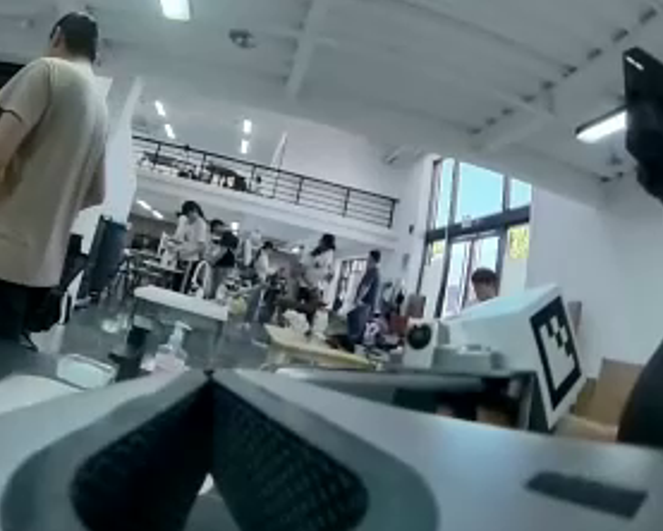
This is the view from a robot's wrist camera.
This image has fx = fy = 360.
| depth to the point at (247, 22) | 2220 mm |
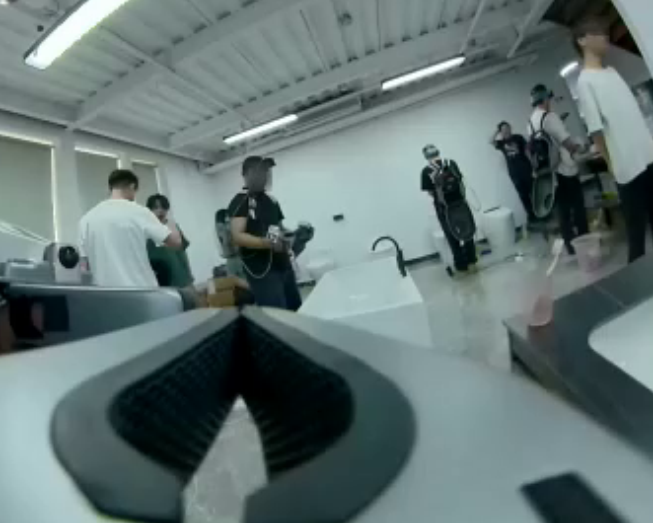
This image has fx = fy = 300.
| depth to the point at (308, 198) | 4697 mm |
